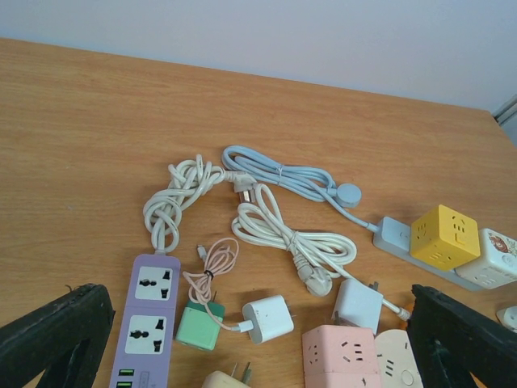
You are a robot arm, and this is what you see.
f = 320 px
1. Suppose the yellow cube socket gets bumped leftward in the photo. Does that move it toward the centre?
yes
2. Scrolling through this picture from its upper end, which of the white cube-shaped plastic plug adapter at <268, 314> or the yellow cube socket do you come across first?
the yellow cube socket
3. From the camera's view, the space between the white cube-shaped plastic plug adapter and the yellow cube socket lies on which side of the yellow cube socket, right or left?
left
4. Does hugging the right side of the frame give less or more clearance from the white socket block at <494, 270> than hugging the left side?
less
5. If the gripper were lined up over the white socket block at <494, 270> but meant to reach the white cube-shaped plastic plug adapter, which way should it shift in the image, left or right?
left
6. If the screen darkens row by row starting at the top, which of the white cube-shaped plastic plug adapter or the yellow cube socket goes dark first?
the yellow cube socket
